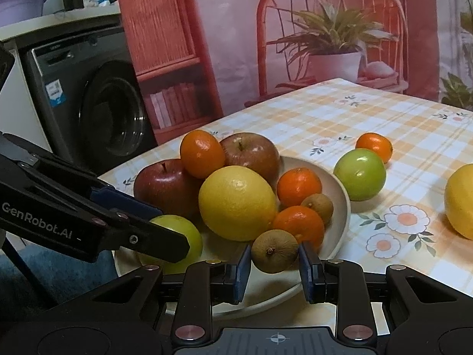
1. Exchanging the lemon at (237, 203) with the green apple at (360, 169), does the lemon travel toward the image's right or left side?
right
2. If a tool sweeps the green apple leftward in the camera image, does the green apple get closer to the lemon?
yes
